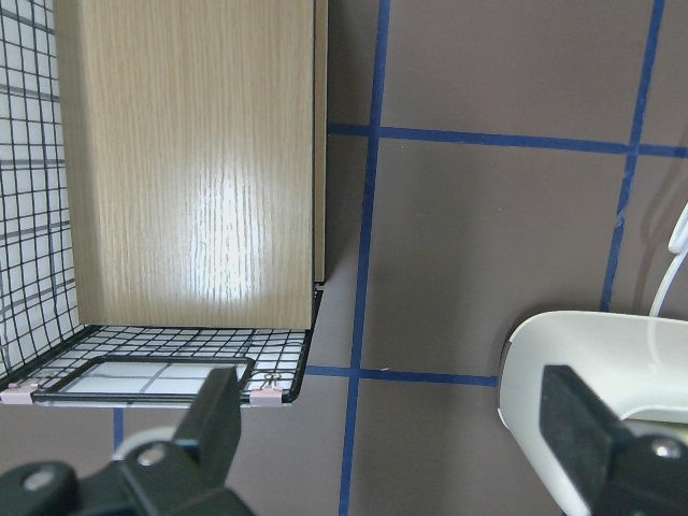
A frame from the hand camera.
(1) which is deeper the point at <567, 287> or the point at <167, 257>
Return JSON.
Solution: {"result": "point at <567, 287>"}
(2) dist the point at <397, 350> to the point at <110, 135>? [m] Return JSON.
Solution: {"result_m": 0.319}
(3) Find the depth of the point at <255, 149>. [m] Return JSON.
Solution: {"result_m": 0.392}
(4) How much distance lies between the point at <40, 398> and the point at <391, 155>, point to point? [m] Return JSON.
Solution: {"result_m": 0.338}
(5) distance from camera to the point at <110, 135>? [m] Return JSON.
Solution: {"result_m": 0.387}
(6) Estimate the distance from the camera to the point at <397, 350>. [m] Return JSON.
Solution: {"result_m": 0.495}
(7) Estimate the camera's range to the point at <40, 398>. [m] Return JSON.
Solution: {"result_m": 0.315}
